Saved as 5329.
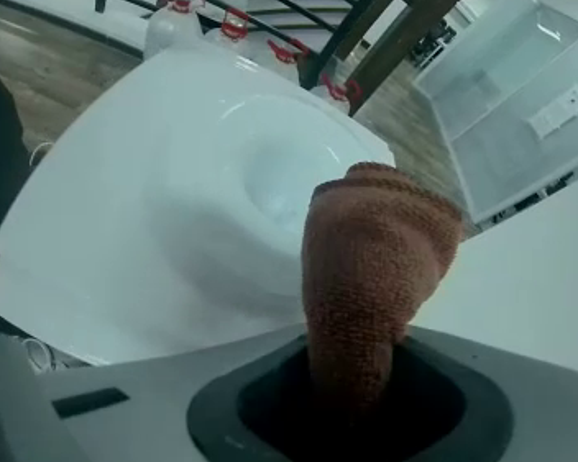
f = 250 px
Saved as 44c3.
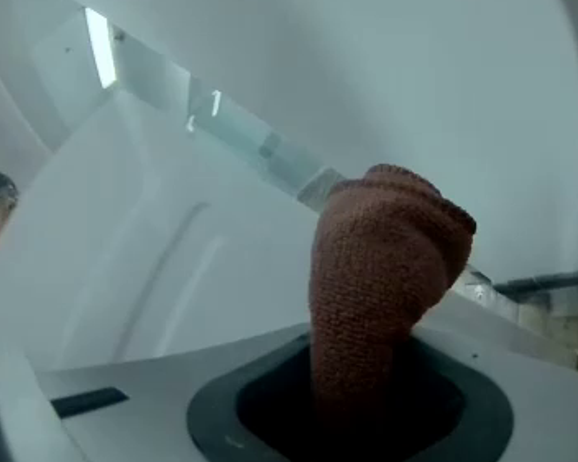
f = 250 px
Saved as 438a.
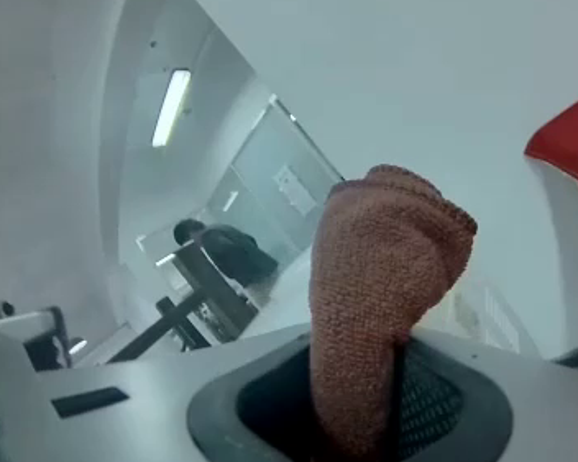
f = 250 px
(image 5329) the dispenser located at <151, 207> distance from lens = 5.8 in
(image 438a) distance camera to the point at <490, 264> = 18.0 in
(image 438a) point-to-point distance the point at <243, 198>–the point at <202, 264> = 96.6 in
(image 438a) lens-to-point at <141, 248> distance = 146.4 in
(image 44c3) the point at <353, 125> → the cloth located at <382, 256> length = 10.0 in
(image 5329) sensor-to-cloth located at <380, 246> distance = 2.9 in
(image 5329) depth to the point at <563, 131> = 49.0 in
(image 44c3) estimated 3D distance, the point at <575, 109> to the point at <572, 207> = 6.6 in
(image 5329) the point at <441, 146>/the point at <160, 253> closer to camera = The point at <160, 253>
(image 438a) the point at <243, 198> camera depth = 153.6 in
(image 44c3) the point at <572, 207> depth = 7.6 in
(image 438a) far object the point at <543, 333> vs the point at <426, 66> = The point at <543, 333>
